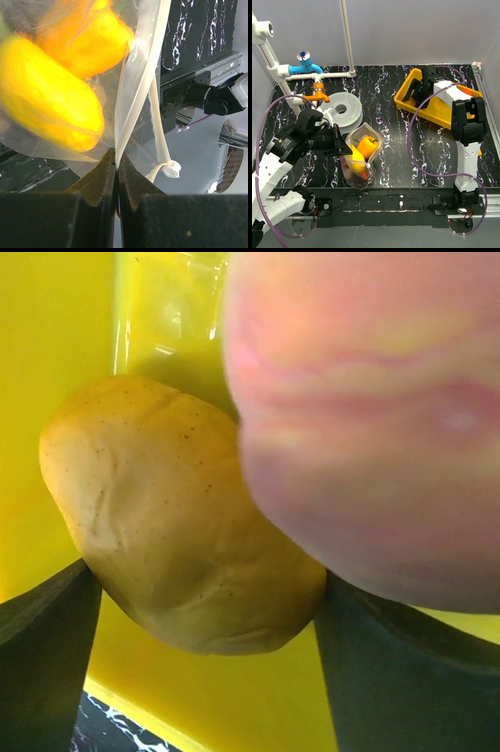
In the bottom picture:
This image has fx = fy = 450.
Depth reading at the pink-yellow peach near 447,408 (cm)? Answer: 7.5 cm
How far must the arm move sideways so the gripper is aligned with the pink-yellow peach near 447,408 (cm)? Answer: 4.1 cm to the right
